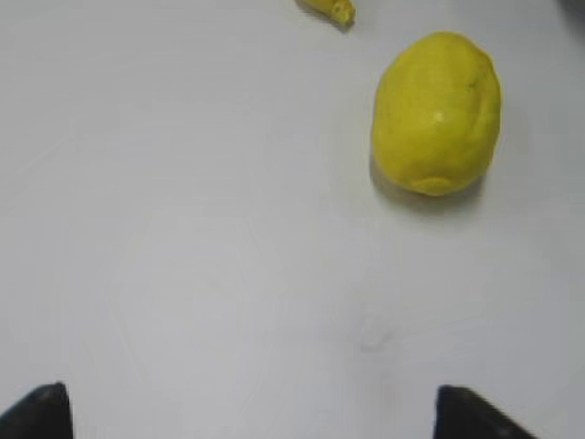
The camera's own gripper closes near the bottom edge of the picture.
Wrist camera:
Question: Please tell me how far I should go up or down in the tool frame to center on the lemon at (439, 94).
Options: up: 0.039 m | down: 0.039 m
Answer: up: 0.039 m

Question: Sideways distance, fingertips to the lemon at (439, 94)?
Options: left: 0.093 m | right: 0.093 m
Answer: right: 0.093 m

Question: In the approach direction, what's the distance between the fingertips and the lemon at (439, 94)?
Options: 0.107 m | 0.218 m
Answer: 0.218 m

